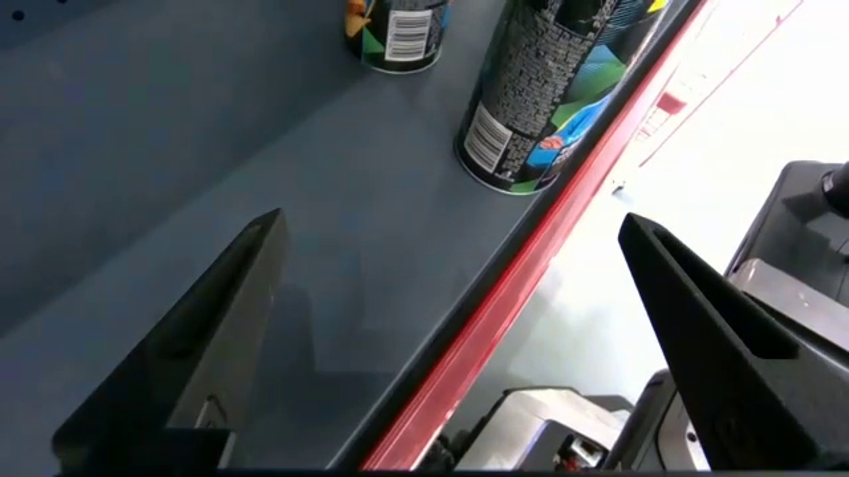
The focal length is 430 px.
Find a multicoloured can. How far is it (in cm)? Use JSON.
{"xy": [567, 44], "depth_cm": 17.0}
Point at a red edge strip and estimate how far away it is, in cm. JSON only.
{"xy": [399, 451], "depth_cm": 18.1}
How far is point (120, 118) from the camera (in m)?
0.24
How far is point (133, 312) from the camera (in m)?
0.19
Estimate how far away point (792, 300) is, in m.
0.41
